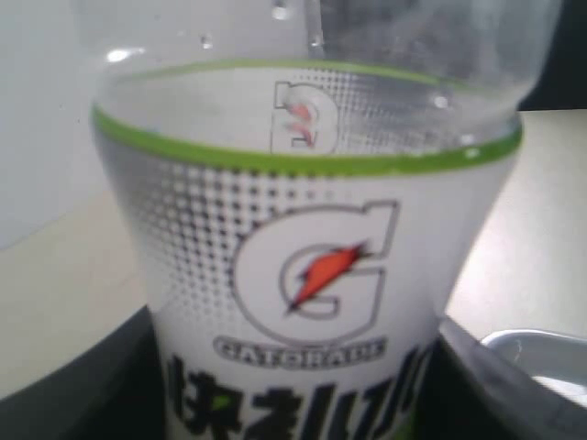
1. The spot at pixel column 53, row 145 is how far from the camera?
0.421 m
2. Need to know how much deeper the spot at pixel column 532, row 232 is than the spot at pixel column 561, row 335.
0.110 m
3. What's the depth of the spot at pixel column 584, row 111 in this frame?
0.664 m
